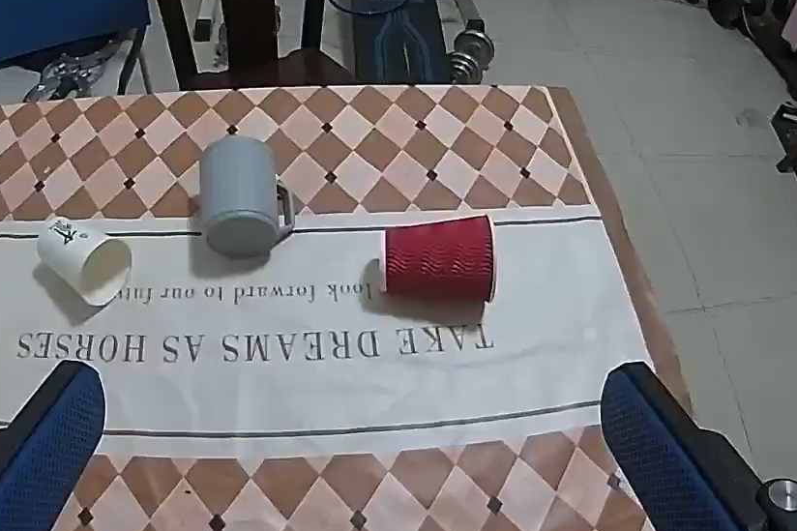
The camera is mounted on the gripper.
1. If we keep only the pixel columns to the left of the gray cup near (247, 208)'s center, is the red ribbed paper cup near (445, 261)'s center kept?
no
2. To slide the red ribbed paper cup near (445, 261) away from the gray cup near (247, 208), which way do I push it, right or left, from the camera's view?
right
